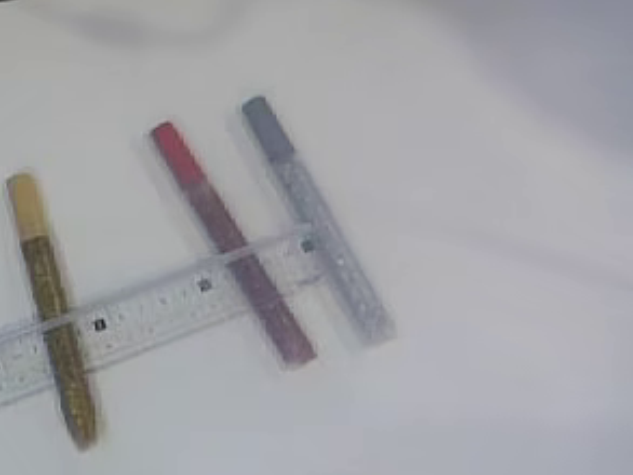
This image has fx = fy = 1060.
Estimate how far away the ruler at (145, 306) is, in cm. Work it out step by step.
Actual size ≈ 2.8 cm
Endpoints: (138, 286), (158, 343)
Size in pixels = √((158 − 138)² + (343 − 286)²) = 60 px
Depth = focal length × actual size / size in pixels = 1060 × 2.8 / 60 = 49.5 cm
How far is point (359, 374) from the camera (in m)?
0.475
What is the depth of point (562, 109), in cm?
50.9
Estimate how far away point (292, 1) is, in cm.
52.3
